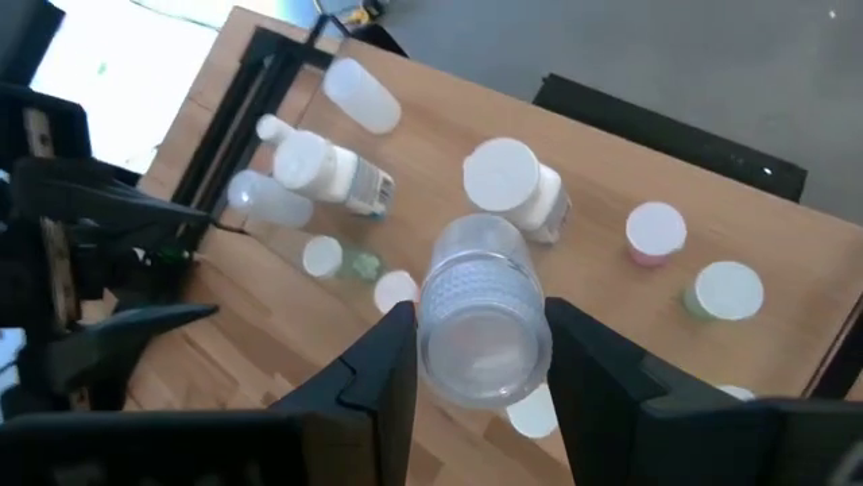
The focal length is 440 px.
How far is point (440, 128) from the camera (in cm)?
33.5
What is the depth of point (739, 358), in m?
0.239
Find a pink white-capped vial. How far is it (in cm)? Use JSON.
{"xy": [654, 222], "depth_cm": 21.0}
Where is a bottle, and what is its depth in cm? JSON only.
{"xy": [318, 169], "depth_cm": 26.9}
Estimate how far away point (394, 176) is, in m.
0.342
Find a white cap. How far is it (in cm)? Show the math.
Pixel: (502, 166)
Edge pixels: (464, 174), (540, 174)
Span in the image = 540 - 464 = 76 px
Actual span ≈ 3.8 cm
Depth = focal length * actual span / span in the image = 440 * 3.8 / 76 = 22.0 cm
